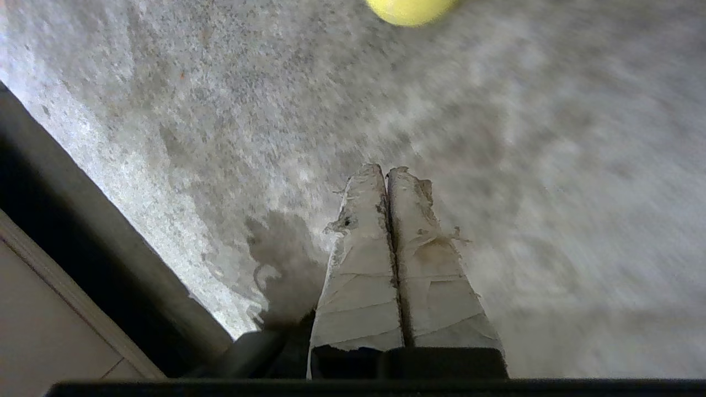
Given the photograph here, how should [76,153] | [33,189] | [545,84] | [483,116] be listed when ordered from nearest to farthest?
[545,84]
[483,116]
[76,153]
[33,189]

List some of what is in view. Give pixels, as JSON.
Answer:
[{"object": "tennis ball", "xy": [410, 10]}]

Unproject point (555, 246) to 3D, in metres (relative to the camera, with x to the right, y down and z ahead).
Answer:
(0.175, 0.040, 0.304)

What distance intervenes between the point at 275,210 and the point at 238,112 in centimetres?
13.7

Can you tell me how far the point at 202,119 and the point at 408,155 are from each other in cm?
27.9

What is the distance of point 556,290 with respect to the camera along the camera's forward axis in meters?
0.328

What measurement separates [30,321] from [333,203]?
28.76 inches

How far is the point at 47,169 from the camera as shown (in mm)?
830

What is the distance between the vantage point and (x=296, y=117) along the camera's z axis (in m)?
0.370

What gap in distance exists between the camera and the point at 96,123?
595 millimetres

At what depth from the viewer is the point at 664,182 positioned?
23.9 centimetres

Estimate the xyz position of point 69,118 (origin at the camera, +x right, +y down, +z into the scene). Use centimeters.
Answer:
(-51.7, -14.9, 64.0)

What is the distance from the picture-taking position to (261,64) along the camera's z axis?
0.354 m

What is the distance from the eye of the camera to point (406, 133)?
1.042 feet

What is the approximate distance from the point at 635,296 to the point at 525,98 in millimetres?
194

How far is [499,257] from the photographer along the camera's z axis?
0.339m

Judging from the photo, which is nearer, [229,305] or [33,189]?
[229,305]

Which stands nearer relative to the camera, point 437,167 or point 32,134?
point 437,167
